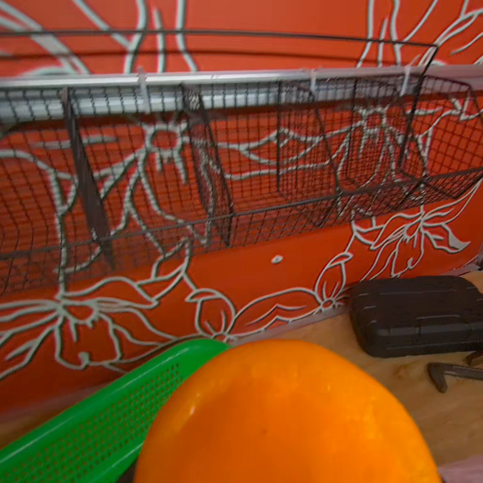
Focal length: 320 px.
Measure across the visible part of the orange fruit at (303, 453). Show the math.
Real span ≈ 6.5 cm
Edges: (141, 453), (429, 453)
Span in the image = 429 − 141 = 288 px
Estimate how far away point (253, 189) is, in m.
0.462
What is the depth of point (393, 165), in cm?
54.6
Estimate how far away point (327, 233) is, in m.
0.572
